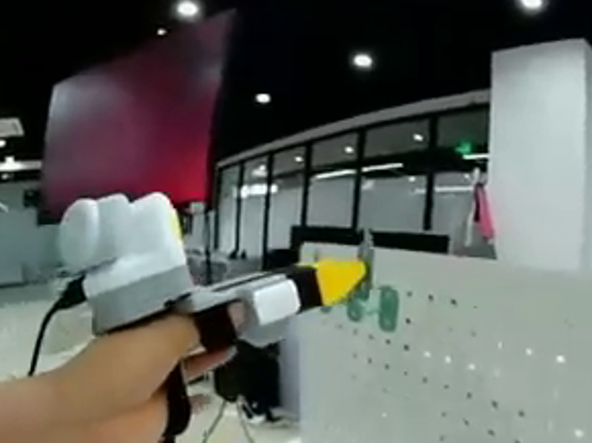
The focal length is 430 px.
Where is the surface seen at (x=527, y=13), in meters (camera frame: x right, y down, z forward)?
(1.433, -1.543, 2.437)

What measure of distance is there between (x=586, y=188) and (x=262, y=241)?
431.4 centimetres

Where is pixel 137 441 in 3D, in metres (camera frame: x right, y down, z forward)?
(-0.097, 0.116, 0.212)

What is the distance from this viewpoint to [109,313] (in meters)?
0.222

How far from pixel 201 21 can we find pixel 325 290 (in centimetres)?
63.4

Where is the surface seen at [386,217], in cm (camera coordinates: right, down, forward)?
(95.3, -4.9, 451.3)

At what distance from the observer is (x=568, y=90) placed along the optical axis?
2.220m

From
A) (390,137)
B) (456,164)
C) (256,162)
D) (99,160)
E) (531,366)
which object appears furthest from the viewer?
(256,162)

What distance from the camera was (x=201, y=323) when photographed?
0.236m

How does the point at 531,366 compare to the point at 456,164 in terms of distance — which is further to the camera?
the point at 456,164

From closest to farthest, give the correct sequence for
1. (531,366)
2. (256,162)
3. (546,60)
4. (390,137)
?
(531,366)
(546,60)
(390,137)
(256,162)

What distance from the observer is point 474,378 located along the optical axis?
310 mm

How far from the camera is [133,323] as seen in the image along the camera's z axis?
22.9 centimetres

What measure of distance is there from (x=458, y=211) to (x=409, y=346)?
142.91 inches

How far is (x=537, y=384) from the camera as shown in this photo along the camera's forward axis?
25.9 centimetres

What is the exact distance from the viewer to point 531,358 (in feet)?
0.876

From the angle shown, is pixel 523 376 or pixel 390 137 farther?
pixel 390 137

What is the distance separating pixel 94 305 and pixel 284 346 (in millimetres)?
2484

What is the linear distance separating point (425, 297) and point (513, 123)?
2.634 m

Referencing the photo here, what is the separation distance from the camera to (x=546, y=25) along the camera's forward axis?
2459 millimetres

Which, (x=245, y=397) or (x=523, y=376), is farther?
(x=245, y=397)

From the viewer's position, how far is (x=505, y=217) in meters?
2.543

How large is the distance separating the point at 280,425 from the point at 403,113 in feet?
10.723
